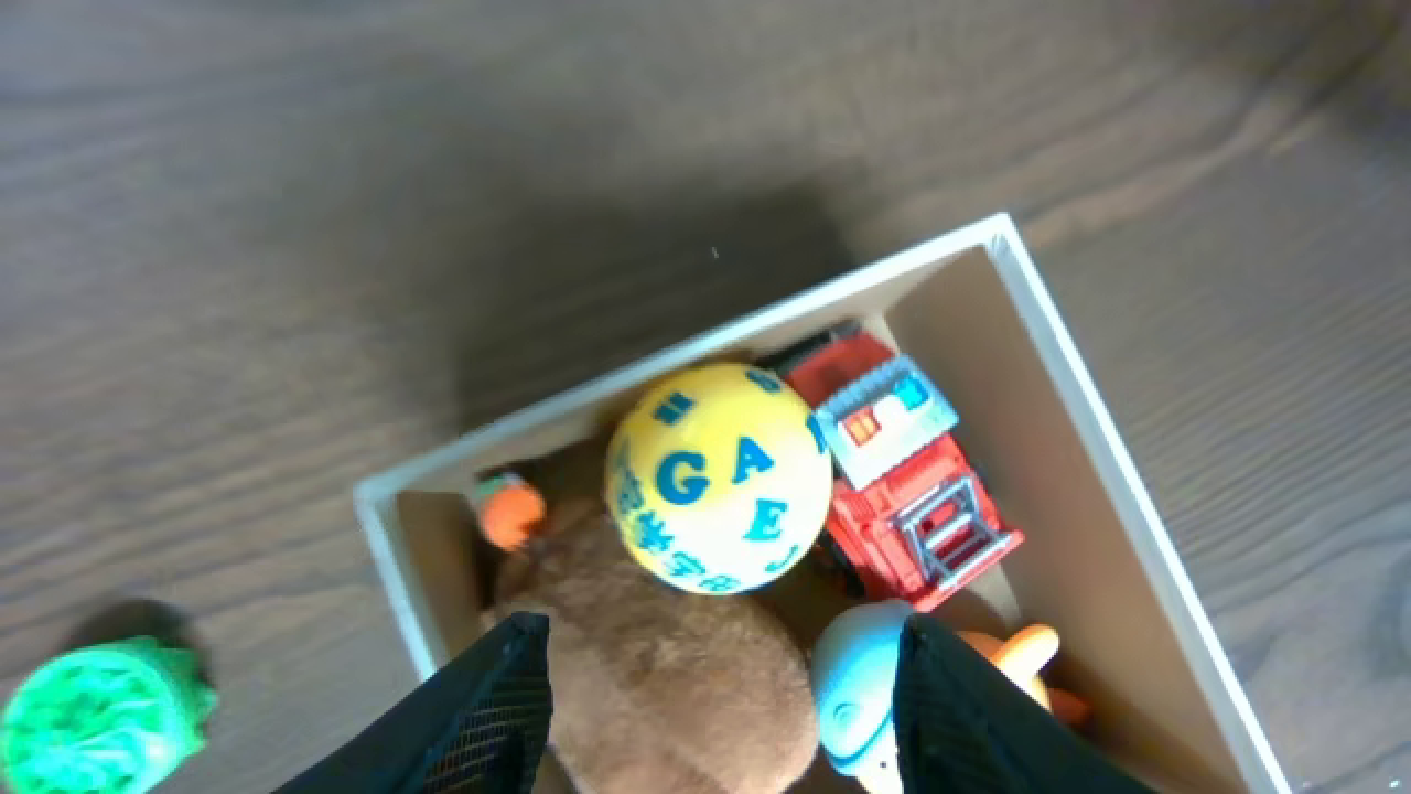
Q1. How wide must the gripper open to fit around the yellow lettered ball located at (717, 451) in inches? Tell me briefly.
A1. Close to 2.4 inches.

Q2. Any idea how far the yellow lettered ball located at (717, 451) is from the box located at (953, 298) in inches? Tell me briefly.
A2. Approximately 3.7 inches.

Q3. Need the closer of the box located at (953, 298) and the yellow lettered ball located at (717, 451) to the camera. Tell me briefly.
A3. The yellow lettered ball, it seems.

